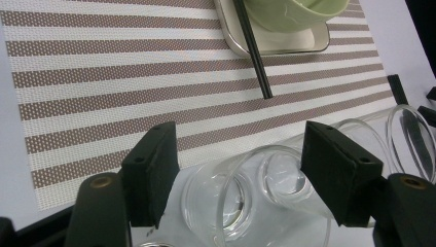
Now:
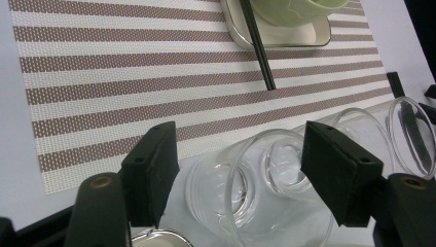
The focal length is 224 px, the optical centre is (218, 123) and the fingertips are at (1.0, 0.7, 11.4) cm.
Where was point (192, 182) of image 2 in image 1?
[188, 195]
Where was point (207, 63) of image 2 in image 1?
[203, 72]
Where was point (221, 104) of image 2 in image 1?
[217, 113]
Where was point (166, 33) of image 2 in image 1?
[160, 43]
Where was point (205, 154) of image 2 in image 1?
[201, 165]
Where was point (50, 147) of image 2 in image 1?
[44, 163]
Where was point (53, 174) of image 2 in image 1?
[47, 190]
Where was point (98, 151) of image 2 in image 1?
[92, 165]
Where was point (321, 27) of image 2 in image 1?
[319, 32]
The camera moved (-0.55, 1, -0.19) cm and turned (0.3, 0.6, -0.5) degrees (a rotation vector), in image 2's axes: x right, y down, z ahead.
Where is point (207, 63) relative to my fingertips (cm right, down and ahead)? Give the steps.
In image 1: (203, 72)
Lens distortion: small
Without the rotation = (203, 72) rotated by (-0.3, -0.6, 0.5) degrees = (201, 73)
Parallax in y = 73 − 63 = 10 px
Pixels from centre = 73 − 123 = -50 px
Depth = (focal length × move down − pixels from centre × move ahead) / parallax = (224 × 1 − (-50) × (-0.19)) / 10 = (224 − 9.5) / 10 = 214.5 / 10 = 21.4 cm
Right of the camera = (x − centre x) × depth / focal length = (207 − 218) × 21.4 / 224 = -1.1 cm
Down from the camera = (y − centre y) × depth / focal length = (63 − 123) × 21.4 / 224 = -5.7 cm
Offset = (right, down, depth) − fingertips = (-1.1, -5.7, 21.4) − (1.0, 0.7, 11.4) = (-2.1, -6.4, 10.0) cm
Is that point where the fingertips would close? no
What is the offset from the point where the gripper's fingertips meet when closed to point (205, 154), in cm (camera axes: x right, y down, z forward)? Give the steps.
In image 1: (201, 165)
Lens distortion: small
Without the rotation = (201, 165) rotated by (-0.3, -0.6, 0.5) degrees = (198, 166)
Parallax in y = 166 − 154 = 12 px
Pixels from centre = 166 − 123 = 43 px
Depth = (focal length × move down − pixels from centre × move ahead) / parallax = (224 × 1 − 43 × (-0.19)) / 12 = (224 − (-8.17)) / 12 = 232.17 / 12 = 19.3 cm
Right of the camera = (x − centre x) × depth / focal length = (205 − 218) × 19.3 / 224 = -1.1 cm
Down from the camera = (y − centre y) × depth / focal length = (154 − 123) × 19.3 / 224 = 2.7 cm
Offset = (right, down, depth) − fingertips = (-1.1, 2.7, 19.3) − (1.0, 0.7, 11.4) = (-2.1, 2.0, 7.9) cm
Is that point where the fingertips would close? no
